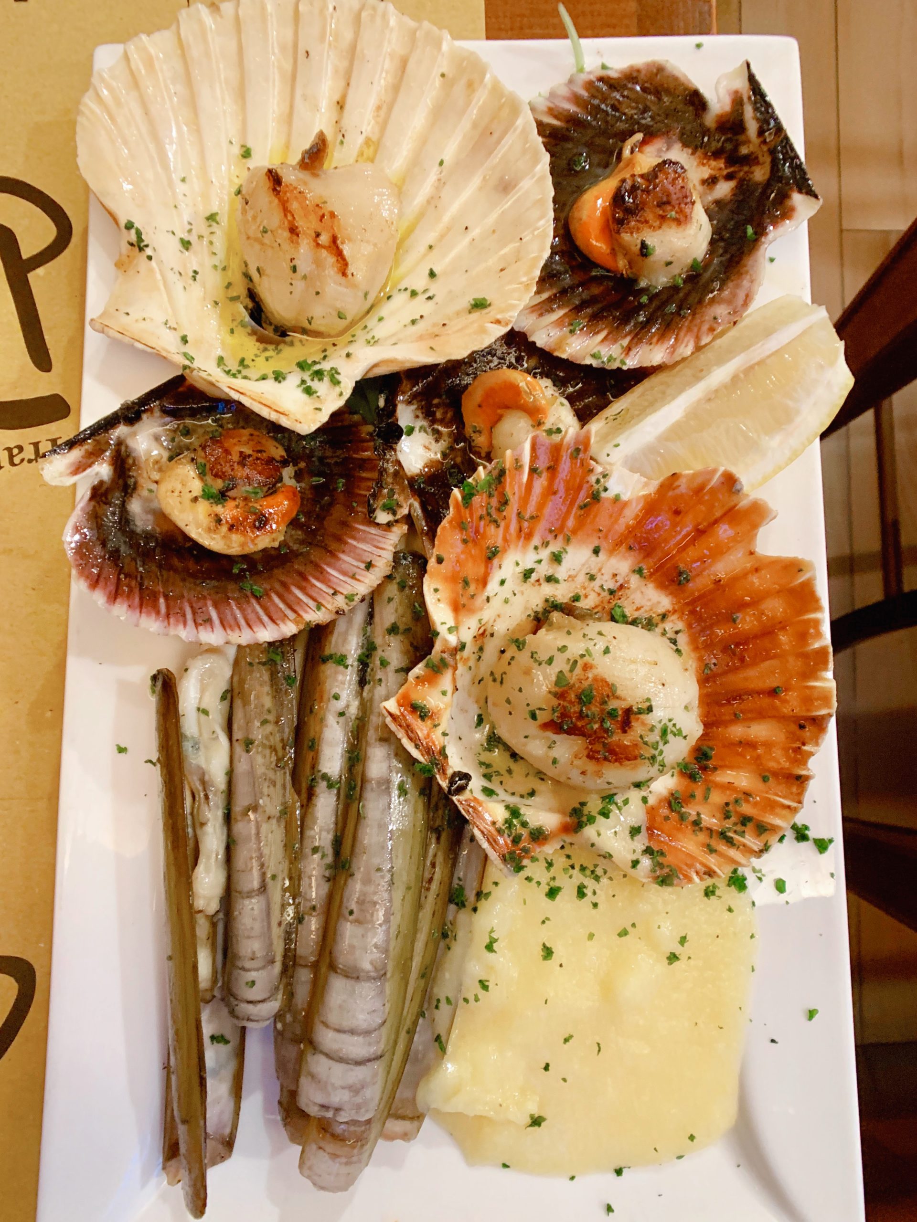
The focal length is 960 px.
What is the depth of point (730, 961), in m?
0.237
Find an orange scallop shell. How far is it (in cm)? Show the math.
Location: (682, 583)
Opposite edges: (466, 484), (807, 777)
Apparent span = √((807 - 466)² + (777 - 484)²) = 450 px
Actual span ≈ 10.6 cm
Distance from the camera = focal length × actual span / apparent span = 960 × 10.6 / 450 = 22.6 cm
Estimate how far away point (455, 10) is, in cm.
25.5
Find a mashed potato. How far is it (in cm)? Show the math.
Location: (592, 1018)
Opposite edges: (440, 1123), (751, 908)
Apparent span = √((751 - 440)² + (1123 - 908)²) = 378 px
Actual span ≈ 9.1 cm
Distance from the camera = focal length × actual span / apparent span = 960 × 9.1 / 378 = 23.1 cm
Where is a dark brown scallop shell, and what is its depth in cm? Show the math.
Location: (197, 573)
Opposite edges: (46, 478), (393, 549)
Apparent span = √((393 - 46)² + (549 - 478)²) = 354 px
Actual span ≈ 8.2 cm
Distance from the camera = focal length × actual span / apparent span = 960 × 8.2 / 354 = 22.2 cm
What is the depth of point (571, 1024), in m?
0.232
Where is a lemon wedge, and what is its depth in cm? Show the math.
Location: (734, 400)
Opposite edges: (597, 461), (841, 351)
Apparent span = √((841 - 597)² + (461 - 351)²) = 268 px
Actual span ≈ 6.4 cm
Distance from the camera = focal length × actual span / apparent span = 960 × 6.4 / 268 = 22.9 cm
